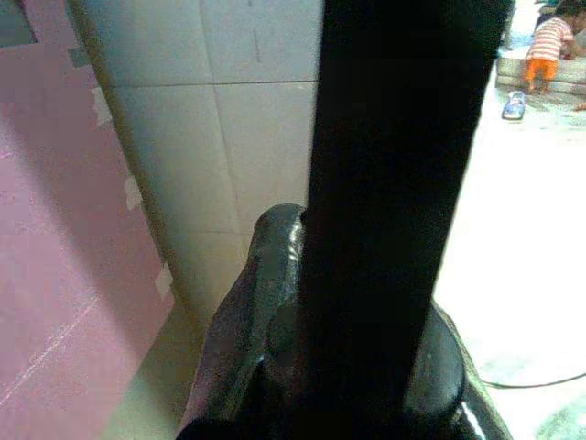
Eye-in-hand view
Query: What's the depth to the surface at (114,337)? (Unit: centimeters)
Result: roughly 40.7 cm
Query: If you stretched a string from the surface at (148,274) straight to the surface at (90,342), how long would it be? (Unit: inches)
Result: roughly 4.6 in
